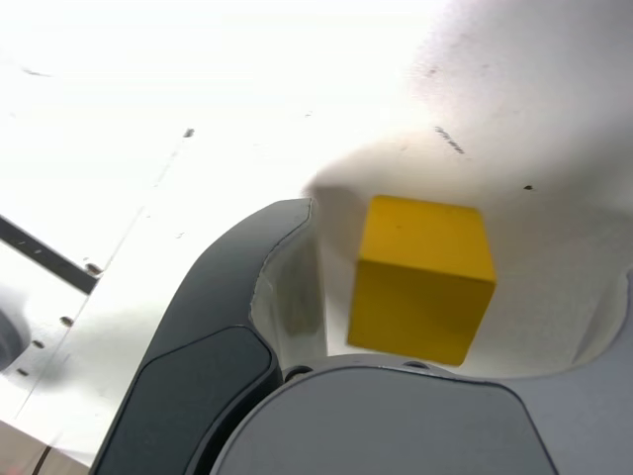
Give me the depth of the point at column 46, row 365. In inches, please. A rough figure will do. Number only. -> 11
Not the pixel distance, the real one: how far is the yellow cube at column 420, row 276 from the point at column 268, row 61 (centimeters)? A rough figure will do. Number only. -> 8
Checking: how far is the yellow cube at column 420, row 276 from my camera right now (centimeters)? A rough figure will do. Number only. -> 11
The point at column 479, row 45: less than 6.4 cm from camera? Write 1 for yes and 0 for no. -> 0
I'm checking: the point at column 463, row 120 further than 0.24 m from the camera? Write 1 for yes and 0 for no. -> 0
